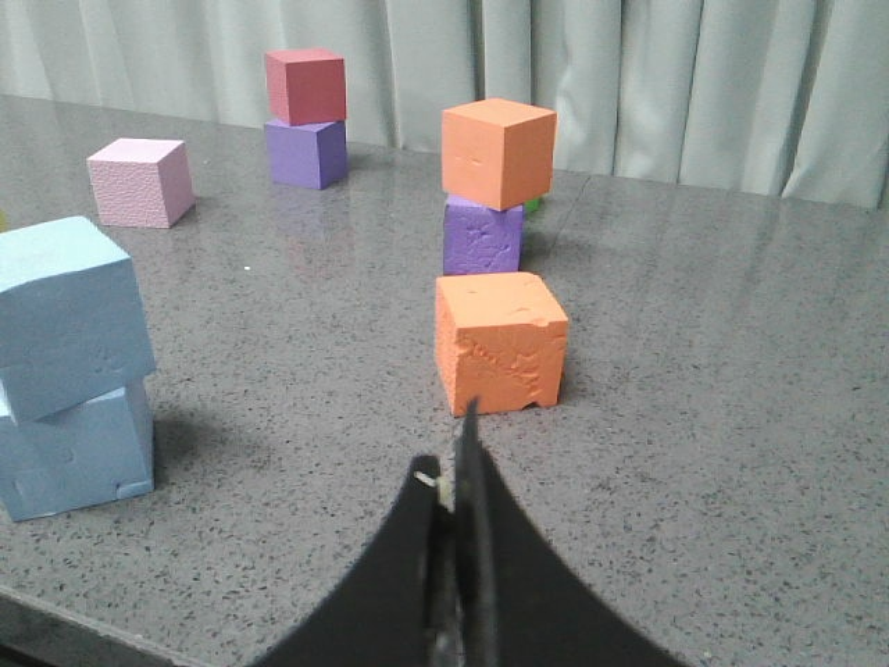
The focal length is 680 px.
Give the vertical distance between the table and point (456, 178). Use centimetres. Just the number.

7.4

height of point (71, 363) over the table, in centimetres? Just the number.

7.8

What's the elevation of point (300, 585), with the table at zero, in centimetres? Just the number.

0.0

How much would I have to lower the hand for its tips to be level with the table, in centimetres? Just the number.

16.0

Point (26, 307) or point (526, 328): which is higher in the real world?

point (26, 307)

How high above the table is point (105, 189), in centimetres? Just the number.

3.4

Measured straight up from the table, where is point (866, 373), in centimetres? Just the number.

0.0

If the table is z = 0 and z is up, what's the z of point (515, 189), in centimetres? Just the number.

7.4

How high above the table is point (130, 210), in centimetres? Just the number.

1.6

